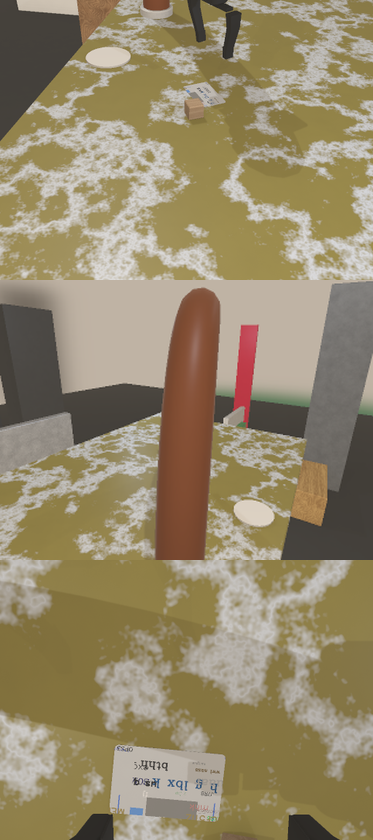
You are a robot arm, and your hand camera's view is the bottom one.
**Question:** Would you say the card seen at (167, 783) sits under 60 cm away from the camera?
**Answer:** Yes.

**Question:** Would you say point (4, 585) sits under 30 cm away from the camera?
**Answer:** Yes.

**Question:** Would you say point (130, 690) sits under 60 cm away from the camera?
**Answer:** Yes.

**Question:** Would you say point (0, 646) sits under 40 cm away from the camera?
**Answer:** Yes.

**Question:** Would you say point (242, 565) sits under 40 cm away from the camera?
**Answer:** Yes.

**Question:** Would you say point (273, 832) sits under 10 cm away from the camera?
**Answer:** No.

